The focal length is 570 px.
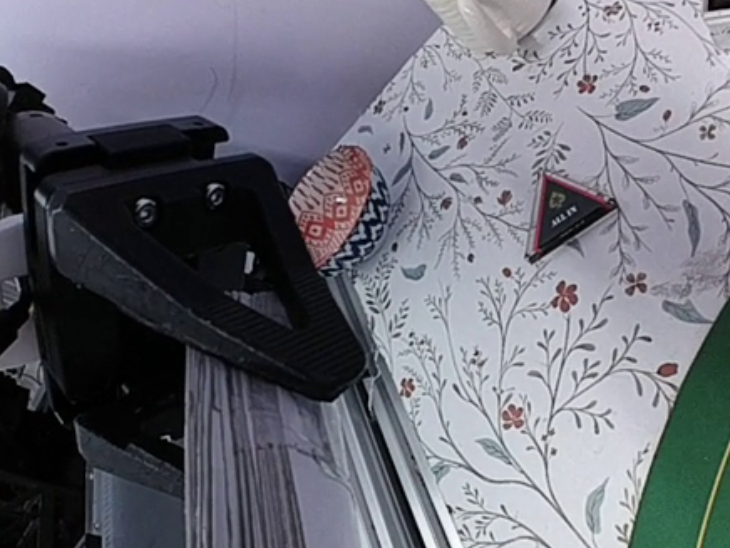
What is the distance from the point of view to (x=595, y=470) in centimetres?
26.5

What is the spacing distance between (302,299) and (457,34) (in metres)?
0.414

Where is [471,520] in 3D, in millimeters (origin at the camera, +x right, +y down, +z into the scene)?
(62, 142, 306)

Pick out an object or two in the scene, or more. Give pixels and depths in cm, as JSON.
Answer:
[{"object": "floral cloth", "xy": [526, 367], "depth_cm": 32.4}]

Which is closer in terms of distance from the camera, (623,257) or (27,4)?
(623,257)

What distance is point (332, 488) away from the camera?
0.102m

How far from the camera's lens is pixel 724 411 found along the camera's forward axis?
22.5cm

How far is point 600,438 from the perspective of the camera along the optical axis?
0.889ft

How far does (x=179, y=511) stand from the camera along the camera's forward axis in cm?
55.1

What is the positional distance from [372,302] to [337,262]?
1.90 inches

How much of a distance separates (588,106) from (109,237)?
0.344 meters

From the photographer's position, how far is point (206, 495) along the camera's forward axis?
0.091 metres

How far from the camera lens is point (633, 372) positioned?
0.271m

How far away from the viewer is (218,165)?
15.0 centimetres

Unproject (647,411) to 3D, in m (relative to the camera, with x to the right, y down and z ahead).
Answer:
(0.142, 0.068, 0.257)

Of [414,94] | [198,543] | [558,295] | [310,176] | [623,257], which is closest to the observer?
[198,543]

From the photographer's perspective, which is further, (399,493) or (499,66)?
(499,66)

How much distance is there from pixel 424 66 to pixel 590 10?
18.9 centimetres
